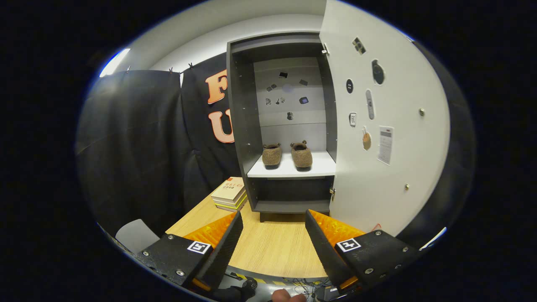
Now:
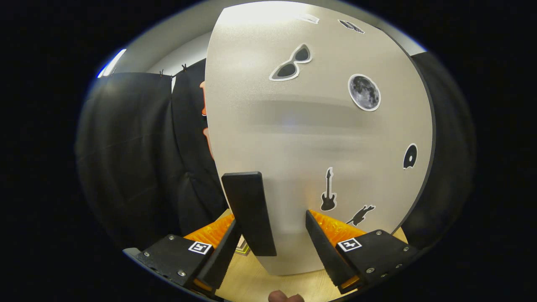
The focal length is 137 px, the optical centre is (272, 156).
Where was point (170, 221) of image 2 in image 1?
[176, 192]
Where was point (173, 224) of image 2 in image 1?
[179, 193]
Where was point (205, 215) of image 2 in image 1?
[206, 188]
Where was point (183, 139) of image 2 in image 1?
[192, 123]
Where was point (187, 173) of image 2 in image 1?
[194, 151]
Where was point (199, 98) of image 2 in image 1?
[205, 91]
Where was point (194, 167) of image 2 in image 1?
[200, 145]
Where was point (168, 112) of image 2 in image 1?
[179, 103]
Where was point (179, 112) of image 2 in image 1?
[188, 103]
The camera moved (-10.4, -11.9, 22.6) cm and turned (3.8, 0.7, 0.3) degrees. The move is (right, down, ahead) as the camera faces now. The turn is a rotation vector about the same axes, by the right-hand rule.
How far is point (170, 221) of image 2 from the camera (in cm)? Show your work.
In image 1: (176, 192)
Lens distortion: too large to triangulate
Estimated depth ≈ 66.4 cm
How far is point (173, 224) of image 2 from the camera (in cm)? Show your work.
In image 1: (179, 193)
Lens distortion: too large to triangulate
Estimated depth ≈ 68.2 cm
